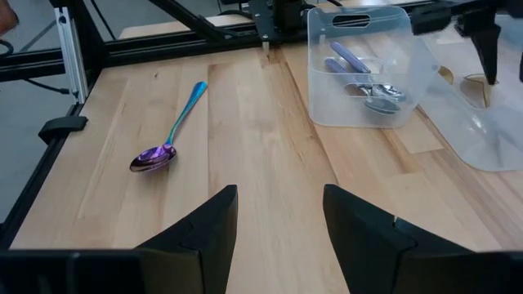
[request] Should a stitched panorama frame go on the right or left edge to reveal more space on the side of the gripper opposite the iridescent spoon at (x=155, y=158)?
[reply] Right.
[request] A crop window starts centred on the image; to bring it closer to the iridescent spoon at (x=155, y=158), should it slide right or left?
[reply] Left.
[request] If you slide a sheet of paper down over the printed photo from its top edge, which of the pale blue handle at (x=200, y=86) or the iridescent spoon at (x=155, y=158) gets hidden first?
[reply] The pale blue handle.
